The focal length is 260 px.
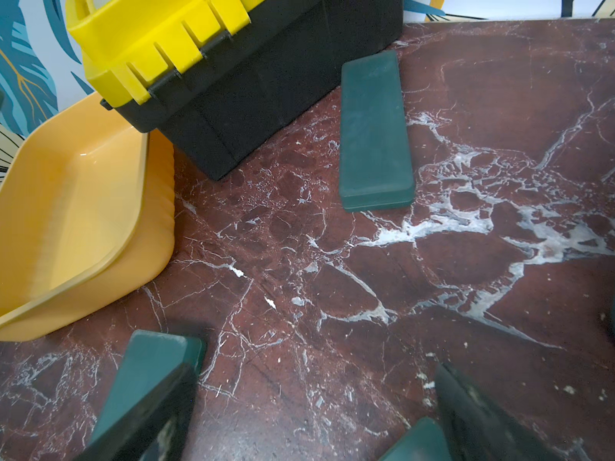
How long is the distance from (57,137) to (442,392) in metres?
0.629

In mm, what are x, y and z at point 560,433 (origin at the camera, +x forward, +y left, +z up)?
(151, -149, -111)

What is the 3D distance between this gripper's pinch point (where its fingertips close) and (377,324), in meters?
0.127

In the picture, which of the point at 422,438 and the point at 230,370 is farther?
the point at 230,370

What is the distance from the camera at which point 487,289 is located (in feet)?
0.637

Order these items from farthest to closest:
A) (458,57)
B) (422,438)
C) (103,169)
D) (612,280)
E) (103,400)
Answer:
(103,169)
(458,57)
(103,400)
(612,280)
(422,438)

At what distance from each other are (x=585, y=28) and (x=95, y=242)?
0.639m

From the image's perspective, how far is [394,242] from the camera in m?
0.234

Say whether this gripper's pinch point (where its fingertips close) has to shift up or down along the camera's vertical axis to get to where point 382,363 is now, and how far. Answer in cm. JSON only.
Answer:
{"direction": "down", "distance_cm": 4.4}

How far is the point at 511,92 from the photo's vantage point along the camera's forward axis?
26.3 centimetres

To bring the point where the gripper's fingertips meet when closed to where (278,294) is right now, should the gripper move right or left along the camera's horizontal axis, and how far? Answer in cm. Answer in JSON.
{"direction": "left", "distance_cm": 3.0}

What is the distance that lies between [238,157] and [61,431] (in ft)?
1.044

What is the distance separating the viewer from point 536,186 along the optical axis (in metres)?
0.215

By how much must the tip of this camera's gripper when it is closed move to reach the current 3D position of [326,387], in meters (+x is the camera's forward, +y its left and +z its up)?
(0.105, -0.012, -0.063)

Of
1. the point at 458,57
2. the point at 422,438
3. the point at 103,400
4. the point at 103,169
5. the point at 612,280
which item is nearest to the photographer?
the point at 422,438

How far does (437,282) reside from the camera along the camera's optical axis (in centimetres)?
20.7

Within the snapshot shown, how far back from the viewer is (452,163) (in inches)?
9.82

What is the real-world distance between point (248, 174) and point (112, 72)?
15.8cm

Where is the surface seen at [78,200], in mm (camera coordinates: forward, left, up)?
(429, 372, 45)

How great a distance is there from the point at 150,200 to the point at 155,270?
7.1 cm

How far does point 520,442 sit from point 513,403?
0.143m

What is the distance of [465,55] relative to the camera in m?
0.306

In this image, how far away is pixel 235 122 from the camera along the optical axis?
11.92 inches

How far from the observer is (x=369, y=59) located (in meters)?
0.317

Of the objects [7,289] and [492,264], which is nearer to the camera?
[492,264]

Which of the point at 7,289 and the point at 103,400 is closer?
the point at 103,400

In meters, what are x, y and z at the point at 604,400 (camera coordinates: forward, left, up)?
(0.151, -0.176, -0.094)
